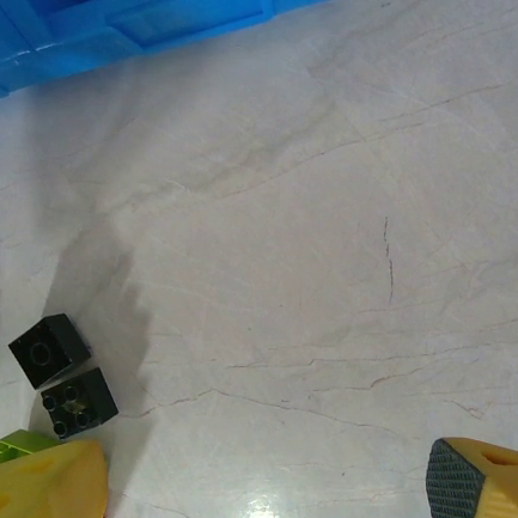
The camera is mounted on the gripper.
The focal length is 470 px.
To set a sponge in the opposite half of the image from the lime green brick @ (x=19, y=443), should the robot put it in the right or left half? Right
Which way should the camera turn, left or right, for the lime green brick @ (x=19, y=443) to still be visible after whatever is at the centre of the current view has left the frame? Left
